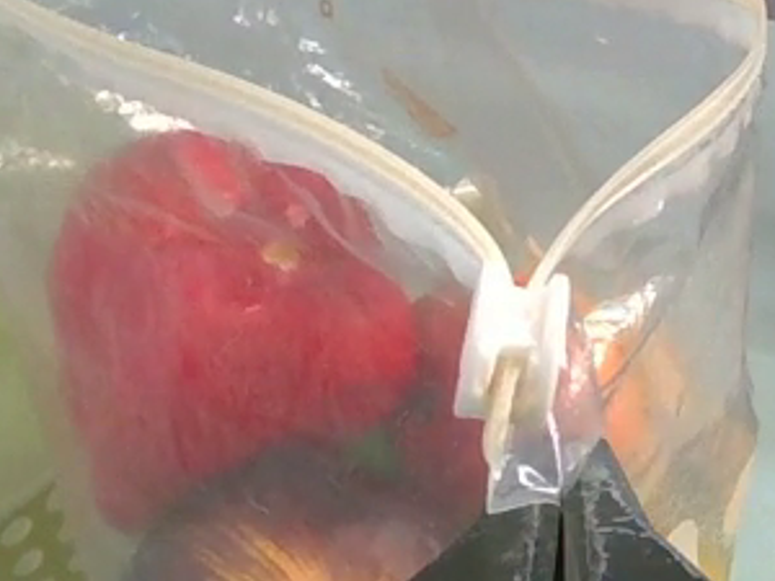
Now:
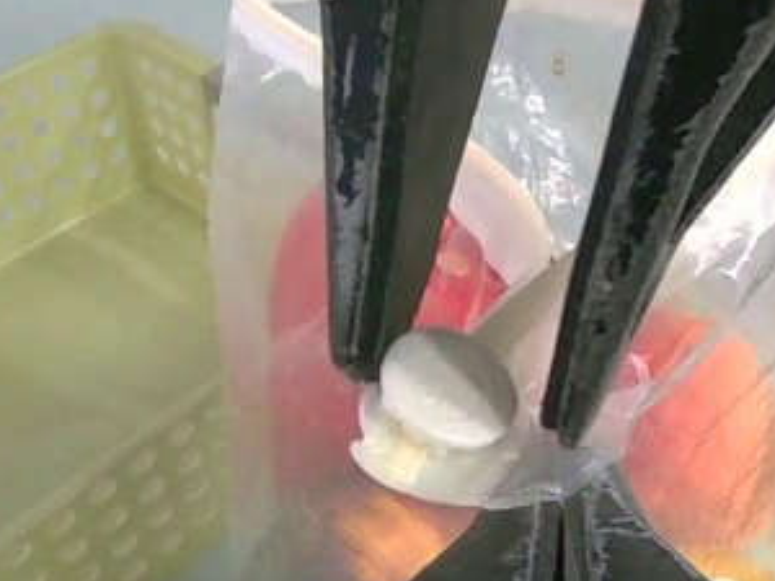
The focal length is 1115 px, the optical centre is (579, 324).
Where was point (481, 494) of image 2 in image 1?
moved
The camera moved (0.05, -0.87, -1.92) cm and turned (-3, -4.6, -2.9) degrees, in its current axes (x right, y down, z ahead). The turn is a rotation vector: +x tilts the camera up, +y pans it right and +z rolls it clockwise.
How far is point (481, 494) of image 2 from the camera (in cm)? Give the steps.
Same point in image 1: it moved, so can't triangulate
Depth ~ 11.2 cm
